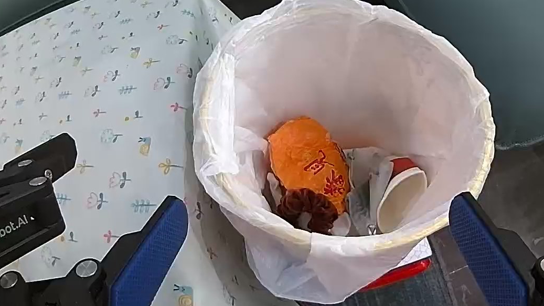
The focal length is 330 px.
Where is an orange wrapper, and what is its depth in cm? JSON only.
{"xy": [304, 155], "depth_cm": 39.8}
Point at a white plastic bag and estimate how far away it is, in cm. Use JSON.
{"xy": [350, 65], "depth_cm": 37.5}
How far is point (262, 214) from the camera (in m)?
0.20
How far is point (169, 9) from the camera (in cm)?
37.9
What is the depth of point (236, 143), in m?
0.30
